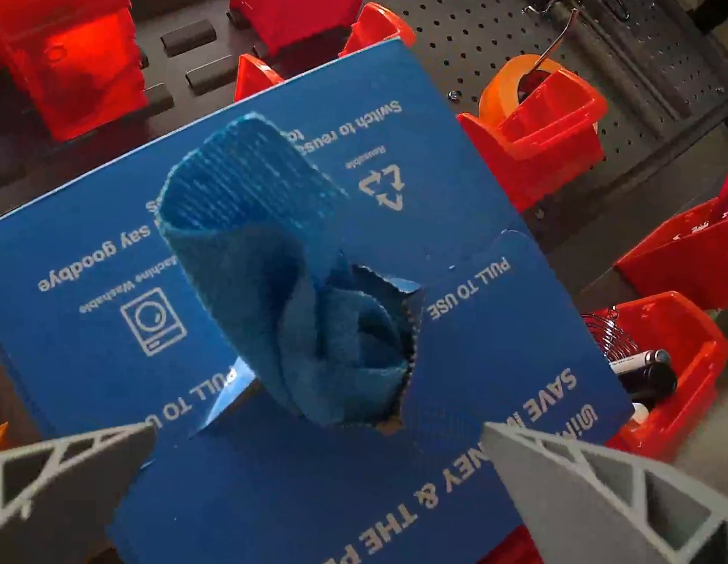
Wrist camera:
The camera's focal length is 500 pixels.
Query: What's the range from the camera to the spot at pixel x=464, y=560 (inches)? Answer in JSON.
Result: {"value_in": 6.4}
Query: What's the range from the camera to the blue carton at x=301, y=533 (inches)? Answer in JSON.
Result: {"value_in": 5.8}
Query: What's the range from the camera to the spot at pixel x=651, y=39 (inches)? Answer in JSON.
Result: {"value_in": 25.7}
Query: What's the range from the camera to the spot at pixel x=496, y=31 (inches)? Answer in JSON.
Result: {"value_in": 22.5}
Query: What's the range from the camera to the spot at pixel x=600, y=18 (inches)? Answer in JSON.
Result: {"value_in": 24.1}
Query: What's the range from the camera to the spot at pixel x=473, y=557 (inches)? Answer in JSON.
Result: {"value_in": 6.4}
